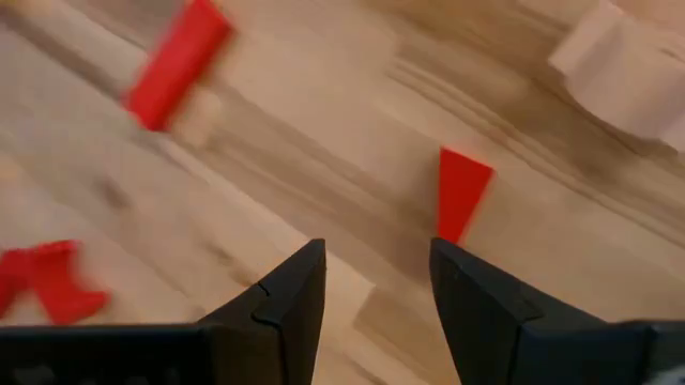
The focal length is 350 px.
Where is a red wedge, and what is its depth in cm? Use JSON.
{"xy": [460, 193], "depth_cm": 18.0}
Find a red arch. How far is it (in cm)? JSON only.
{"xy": [48, 283], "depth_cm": 26.7}
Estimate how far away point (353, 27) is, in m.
0.195
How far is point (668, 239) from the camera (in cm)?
15.9
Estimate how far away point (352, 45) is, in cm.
19.7
